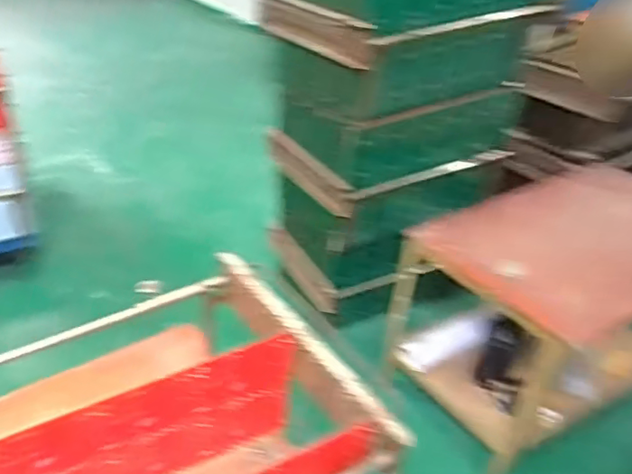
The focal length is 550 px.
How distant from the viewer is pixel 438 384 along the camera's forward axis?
154.9 cm

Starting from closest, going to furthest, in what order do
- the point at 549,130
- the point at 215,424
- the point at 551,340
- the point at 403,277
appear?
the point at 215,424 → the point at 551,340 → the point at 403,277 → the point at 549,130

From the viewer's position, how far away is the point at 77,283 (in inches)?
75.37

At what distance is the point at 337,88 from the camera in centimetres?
136.0

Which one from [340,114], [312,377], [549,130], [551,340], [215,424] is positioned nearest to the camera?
[312,377]

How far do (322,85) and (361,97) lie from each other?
0.144 meters

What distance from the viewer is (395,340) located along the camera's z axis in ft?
5.094

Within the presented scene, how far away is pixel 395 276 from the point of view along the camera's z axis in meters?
1.530

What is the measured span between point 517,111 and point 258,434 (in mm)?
1188

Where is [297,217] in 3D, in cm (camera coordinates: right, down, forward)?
(-6.7, -5.5, 177.0)

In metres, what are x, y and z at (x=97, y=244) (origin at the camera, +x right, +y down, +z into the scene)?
(-0.805, 0.023, 1.941)

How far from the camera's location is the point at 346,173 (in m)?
1.419

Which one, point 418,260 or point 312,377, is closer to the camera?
point 312,377

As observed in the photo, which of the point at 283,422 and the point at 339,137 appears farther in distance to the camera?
the point at 339,137

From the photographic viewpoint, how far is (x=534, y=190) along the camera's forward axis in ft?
4.983

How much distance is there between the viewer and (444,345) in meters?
1.491

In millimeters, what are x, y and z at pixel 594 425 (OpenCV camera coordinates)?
(697, 494, 1535)

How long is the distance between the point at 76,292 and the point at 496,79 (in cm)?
147.2

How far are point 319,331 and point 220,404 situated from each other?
1005 mm

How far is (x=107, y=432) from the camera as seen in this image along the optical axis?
630 mm

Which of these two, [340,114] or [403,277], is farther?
[403,277]

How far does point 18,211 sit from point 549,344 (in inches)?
63.54

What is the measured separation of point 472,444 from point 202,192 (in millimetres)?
1719
